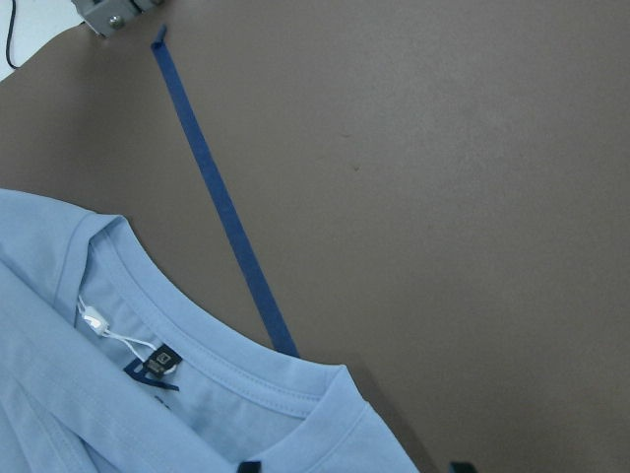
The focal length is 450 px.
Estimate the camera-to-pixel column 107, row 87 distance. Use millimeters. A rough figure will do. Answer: About 312 mm.
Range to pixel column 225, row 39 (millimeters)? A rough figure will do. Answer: About 297 mm.
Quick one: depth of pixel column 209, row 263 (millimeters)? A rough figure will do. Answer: About 248 mm.
